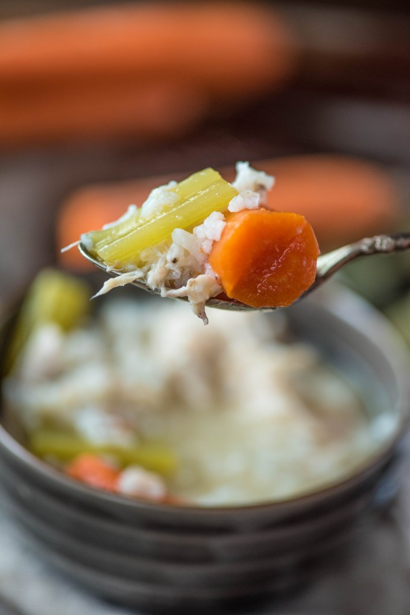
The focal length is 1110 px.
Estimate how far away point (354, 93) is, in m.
0.623
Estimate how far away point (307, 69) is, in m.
0.634
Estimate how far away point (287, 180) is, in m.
0.484
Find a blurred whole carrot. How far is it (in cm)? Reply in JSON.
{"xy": [295, 191], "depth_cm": 47.7}
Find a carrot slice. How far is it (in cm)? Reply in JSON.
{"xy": [265, 257], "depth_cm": 24.0}
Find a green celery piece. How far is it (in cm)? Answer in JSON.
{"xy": [119, 453], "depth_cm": 30.6}
